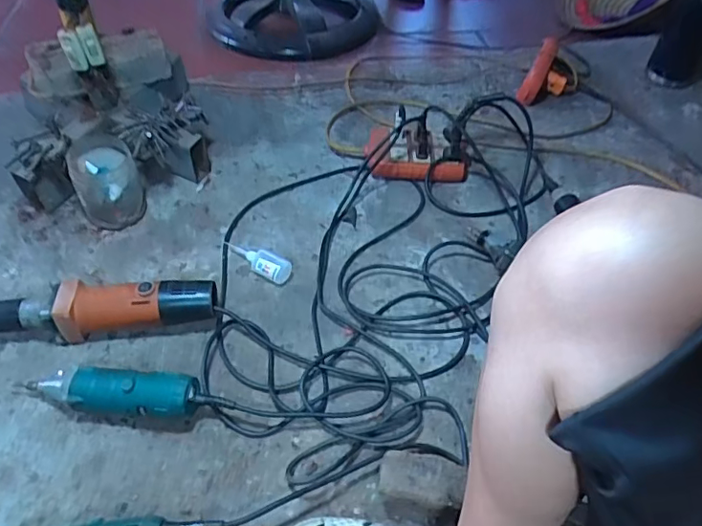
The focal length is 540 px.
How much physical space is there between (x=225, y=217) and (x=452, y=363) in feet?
1.463

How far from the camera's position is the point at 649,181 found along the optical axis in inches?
38.34

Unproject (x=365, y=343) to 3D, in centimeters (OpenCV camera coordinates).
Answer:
(2.0, 10.8, 72.0)

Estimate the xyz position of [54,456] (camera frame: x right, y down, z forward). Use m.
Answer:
(-0.340, 0.222, 0.615)

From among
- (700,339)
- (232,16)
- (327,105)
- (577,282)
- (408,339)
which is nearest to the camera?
(700,339)

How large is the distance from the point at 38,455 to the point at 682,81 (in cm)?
131.3

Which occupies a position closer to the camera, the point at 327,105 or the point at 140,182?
the point at 140,182

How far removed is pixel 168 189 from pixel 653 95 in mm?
983

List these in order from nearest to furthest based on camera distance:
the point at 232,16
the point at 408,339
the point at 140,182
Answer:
1. the point at 408,339
2. the point at 140,182
3. the point at 232,16

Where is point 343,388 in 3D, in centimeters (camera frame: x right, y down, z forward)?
(-0.9, 16.0, 68.4)

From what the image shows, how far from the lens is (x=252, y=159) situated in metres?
0.994

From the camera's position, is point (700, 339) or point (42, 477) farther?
point (42, 477)

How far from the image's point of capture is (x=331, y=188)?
94.5 cm

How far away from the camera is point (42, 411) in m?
0.648

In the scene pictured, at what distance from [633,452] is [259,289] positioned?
0.613 m

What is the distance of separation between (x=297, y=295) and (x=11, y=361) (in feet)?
1.265

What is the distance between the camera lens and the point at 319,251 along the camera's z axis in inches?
33.85

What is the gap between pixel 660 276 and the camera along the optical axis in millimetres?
230

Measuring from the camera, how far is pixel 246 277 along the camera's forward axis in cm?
80.9

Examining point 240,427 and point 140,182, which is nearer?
point 240,427

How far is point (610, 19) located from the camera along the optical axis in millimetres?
1449

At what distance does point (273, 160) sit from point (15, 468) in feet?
2.020

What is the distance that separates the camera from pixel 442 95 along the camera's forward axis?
44.70 inches
